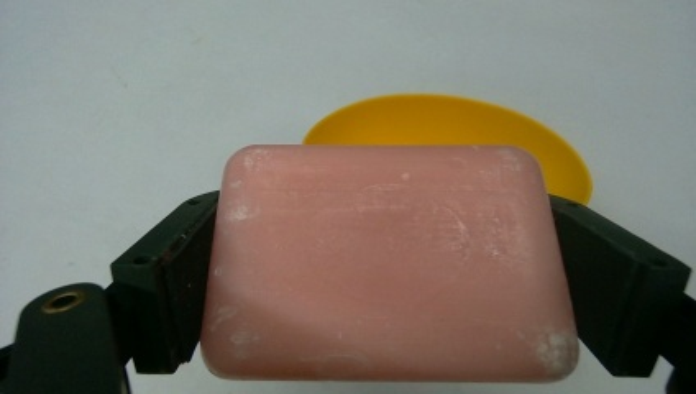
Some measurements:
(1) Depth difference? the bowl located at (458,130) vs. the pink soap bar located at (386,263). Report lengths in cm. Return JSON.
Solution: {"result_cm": 11}
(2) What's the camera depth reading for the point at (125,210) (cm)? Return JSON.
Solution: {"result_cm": 24}
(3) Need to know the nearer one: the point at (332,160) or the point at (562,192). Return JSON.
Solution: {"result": "point at (332,160)"}
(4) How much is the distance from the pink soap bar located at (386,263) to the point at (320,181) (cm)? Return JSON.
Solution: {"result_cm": 2}
